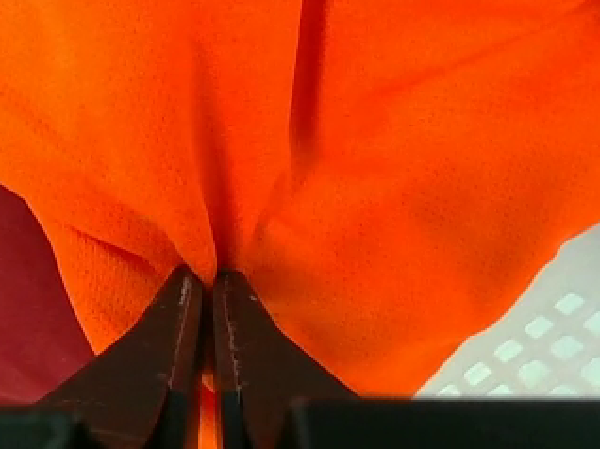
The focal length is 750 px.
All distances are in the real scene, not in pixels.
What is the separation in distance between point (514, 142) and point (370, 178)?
25mm

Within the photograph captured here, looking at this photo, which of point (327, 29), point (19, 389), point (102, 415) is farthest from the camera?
point (19, 389)

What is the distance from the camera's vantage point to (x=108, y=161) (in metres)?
0.121

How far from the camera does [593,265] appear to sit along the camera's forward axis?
20.5 cm

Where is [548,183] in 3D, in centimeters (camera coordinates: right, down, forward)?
(4.3, -0.7, 13.6)

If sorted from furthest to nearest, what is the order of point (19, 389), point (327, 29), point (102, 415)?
1. point (19, 389)
2. point (327, 29)
3. point (102, 415)

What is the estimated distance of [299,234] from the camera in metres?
0.136

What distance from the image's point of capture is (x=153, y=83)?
11.4 centimetres

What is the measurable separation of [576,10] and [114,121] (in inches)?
3.13

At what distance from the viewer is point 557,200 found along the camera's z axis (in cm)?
13.8

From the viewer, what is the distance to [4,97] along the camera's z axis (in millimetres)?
123

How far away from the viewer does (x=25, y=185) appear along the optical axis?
0.130 meters

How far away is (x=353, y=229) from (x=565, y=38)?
1.90 inches

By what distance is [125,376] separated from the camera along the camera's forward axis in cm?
8.8

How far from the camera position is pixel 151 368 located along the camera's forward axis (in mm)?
91

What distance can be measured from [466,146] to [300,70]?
1.24 inches

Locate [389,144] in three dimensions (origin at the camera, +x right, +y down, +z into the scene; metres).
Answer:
(0.015, -0.014, 0.131)

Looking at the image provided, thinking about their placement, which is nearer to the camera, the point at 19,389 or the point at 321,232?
the point at 321,232

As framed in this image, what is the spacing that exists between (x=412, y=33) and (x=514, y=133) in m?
0.025

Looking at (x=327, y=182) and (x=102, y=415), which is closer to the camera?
(x=102, y=415)

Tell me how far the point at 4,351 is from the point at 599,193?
12.3 centimetres

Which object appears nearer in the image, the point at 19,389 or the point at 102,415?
the point at 102,415

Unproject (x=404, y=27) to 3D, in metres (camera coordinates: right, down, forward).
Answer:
(0.017, -0.032, 0.121)
